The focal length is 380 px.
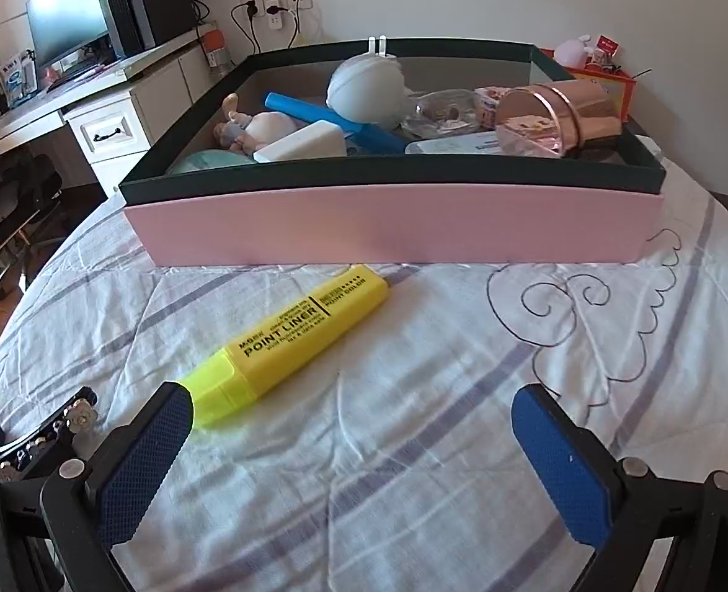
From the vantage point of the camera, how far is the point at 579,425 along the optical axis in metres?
0.124

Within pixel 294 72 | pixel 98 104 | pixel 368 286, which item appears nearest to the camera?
pixel 368 286

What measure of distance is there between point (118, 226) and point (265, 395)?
0.185 m

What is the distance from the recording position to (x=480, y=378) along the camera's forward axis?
0.473 feet

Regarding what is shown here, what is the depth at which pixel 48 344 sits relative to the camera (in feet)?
0.548

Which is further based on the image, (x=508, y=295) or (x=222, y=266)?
(x=222, y=266)

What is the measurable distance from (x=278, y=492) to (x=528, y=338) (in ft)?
0.382

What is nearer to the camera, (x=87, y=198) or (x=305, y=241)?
(x=305, y=241)

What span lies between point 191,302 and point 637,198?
22.8 centimetres

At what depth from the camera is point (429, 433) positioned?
0.132 m

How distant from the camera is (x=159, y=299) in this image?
0.185 metres

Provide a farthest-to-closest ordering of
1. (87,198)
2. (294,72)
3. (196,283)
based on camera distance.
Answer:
(87,198)
(294,72)
(196,283)

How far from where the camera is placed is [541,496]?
0.110 meters

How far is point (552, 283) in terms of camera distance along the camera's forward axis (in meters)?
0.169

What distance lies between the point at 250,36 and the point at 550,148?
1342 mm

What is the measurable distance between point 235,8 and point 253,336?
1.376m

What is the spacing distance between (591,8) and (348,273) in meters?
1.404

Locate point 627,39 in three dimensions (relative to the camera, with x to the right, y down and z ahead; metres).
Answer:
(0.959, -0.893, 0.882)

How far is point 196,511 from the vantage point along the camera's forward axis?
0.114 metres

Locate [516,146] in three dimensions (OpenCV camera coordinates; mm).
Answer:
(74, -71, 164)

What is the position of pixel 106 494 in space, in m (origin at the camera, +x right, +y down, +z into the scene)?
(-0.054, 0.043, 0.059)

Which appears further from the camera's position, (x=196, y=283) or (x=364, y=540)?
(x=196, y=283)

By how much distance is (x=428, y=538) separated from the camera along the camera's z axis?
4.19 inches
